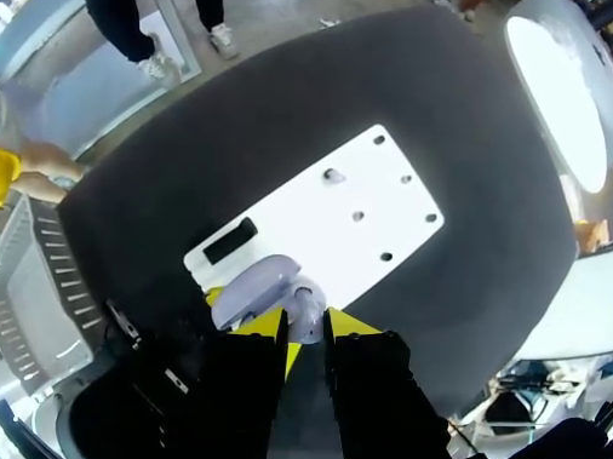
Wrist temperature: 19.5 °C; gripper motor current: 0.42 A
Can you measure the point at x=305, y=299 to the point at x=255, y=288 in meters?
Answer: Approx. 0.022 m
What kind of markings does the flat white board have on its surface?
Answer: Small round holes and a black rectangle
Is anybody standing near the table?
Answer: Yes, someone's legs and shoes can be seen at the top of the view.
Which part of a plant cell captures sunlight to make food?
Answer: The chloroplast
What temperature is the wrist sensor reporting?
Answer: The wrist sensor is reporting 19.5 °C.
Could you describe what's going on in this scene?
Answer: A gripper with yellow fingertips reaches over a dark tabletop, next to a pale rounded object and a flat white board with holes. Around the table there are a slatted plastic basket, a person's legs and some clutter.
